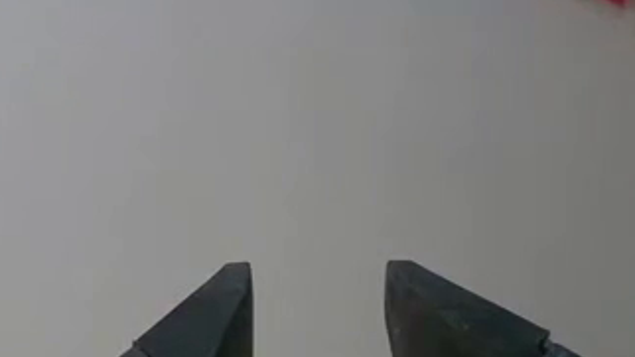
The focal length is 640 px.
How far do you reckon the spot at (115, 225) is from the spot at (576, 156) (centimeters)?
17.5 cm
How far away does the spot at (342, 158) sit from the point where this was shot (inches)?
9.7 in
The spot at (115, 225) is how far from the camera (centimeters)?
25.3 cm
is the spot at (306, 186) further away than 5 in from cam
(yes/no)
yes
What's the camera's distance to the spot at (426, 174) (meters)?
0.237 m
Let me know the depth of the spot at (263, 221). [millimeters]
241 mm
